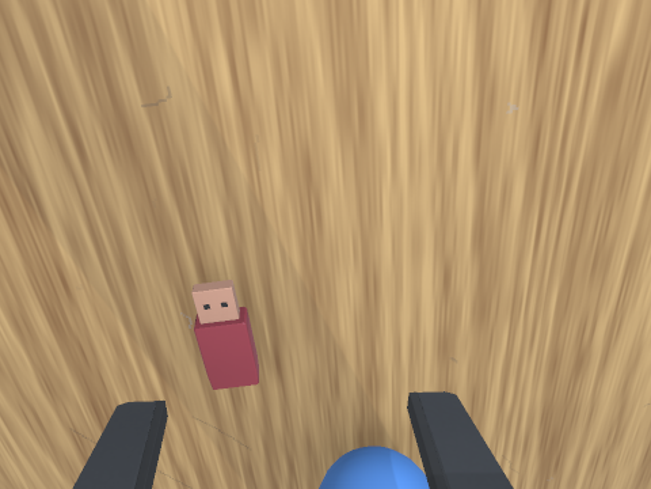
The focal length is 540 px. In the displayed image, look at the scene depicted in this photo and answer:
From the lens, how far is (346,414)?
197 mm

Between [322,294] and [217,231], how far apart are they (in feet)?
0.13

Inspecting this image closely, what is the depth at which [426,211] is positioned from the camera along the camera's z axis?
0.512ft

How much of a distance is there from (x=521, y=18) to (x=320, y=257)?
8.1 centimetres

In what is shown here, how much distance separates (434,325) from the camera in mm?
178

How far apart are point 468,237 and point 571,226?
0.099ft

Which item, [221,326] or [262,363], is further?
[262,363]

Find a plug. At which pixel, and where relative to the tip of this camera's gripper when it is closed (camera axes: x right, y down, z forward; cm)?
[224, 336], offset (-2.4, -0.1, 6.3)

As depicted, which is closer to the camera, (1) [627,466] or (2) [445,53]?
(2) [445,53]

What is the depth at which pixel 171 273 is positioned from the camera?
0.16m

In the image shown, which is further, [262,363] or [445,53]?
[262,363]

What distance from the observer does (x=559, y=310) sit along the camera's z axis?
179mm

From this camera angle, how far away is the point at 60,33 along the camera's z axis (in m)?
0.12

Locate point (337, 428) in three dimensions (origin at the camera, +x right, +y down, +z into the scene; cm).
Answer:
(0.4, 6.8, 20.1)

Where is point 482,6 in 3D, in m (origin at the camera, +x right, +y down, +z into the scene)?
(0.036, -0.056, 0.129)

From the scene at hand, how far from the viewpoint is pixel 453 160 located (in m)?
0.15

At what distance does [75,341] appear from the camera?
0.557ft

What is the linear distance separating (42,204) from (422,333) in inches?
4.81
